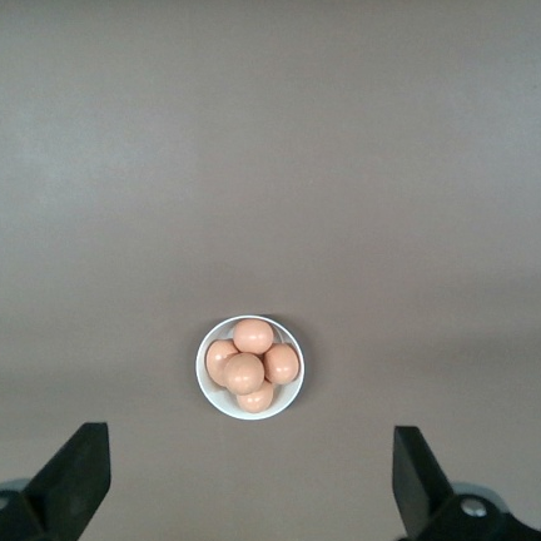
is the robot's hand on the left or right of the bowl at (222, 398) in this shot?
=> Right.
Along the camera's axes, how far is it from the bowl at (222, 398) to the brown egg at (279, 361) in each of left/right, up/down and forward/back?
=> 6.5 cm to the right / 4.6 cm up / 1.9 cm back.
